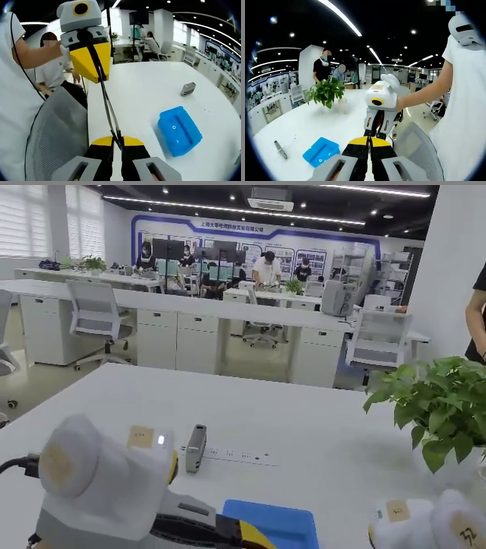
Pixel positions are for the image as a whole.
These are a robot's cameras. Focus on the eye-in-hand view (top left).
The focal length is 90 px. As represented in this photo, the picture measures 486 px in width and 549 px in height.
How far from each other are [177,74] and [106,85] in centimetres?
57.3

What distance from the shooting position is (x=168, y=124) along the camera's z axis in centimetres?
29.0

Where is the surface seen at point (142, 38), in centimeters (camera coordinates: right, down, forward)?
(46.9, -110.2, 160.9)

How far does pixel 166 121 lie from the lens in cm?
29.9

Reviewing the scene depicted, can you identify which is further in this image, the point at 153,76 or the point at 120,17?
the point at 120,17

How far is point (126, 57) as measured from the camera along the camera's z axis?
2.69m

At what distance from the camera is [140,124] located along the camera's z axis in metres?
0.30

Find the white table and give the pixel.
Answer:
(149, 91)

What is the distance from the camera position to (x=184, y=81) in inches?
21.45

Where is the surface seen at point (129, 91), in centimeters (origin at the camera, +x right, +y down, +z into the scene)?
(4.8, 0.7, 45.6)

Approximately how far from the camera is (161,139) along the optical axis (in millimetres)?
248

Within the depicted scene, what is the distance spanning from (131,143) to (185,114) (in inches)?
12.25

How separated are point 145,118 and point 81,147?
255 millimetres

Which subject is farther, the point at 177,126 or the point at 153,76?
the point at 153,76

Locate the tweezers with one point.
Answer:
(108, 108)

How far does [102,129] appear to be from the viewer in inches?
11.34

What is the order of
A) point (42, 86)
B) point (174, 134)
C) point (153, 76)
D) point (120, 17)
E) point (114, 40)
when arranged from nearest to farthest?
point (174, 134) < point (153, 76) < point (42, 86) < point (114, 40) < point (120, 17)

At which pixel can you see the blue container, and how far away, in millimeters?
(179, 130), 260 millimeters

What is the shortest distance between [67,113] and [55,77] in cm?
76.7

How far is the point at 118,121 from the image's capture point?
12.42 inches
